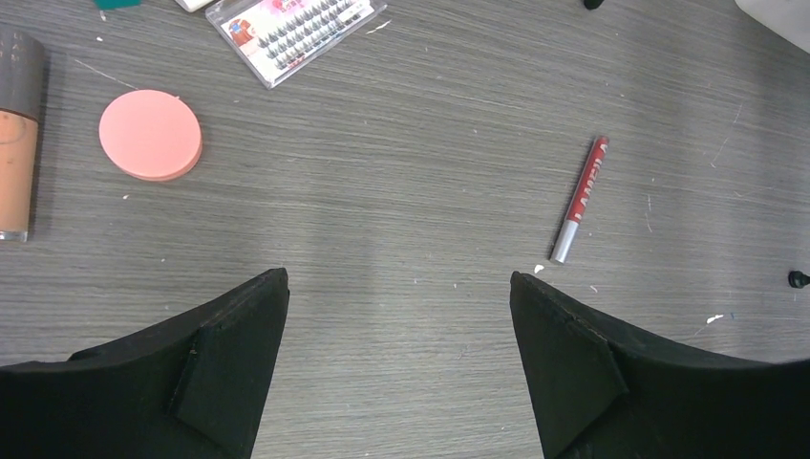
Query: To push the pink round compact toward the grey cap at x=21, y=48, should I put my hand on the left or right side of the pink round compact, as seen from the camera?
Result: right
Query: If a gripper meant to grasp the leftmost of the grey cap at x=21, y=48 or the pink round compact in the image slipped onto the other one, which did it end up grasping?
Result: the pink round compact
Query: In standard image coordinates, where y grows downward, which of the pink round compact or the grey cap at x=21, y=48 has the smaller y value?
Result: the grey cap
